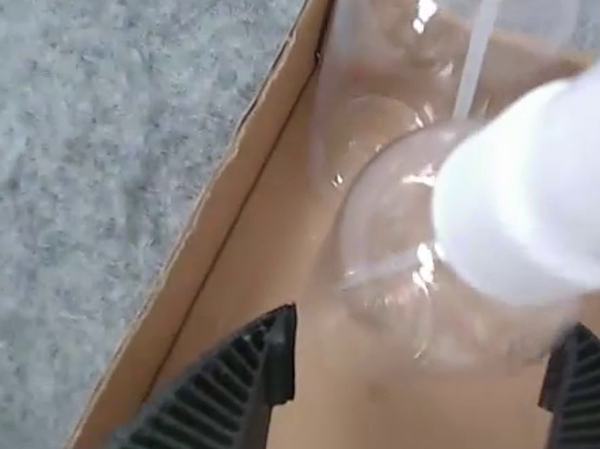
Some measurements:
distance from camera to the spot at <163, 371> - 23.4 cm.
the spot at <247, 25> z distance from camera - 28.5 cm.
the spot at <257, 71> range from camera - 28.0 cm.
